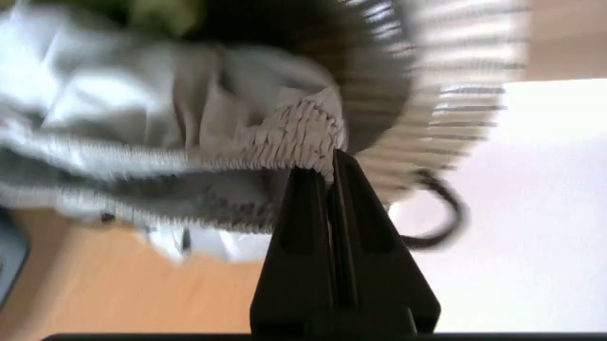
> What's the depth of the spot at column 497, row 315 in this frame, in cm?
It's roughly 63.0 cm from the lens.
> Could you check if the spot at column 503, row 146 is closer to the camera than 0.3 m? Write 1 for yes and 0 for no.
0
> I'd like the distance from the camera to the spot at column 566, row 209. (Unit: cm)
I'd estimate 60.9 cm.
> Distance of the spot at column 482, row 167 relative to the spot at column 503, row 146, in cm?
About 6.7 cm.
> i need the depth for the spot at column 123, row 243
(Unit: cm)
57.4 cm, roughly.
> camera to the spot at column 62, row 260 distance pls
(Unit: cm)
Around 53.1 cm.
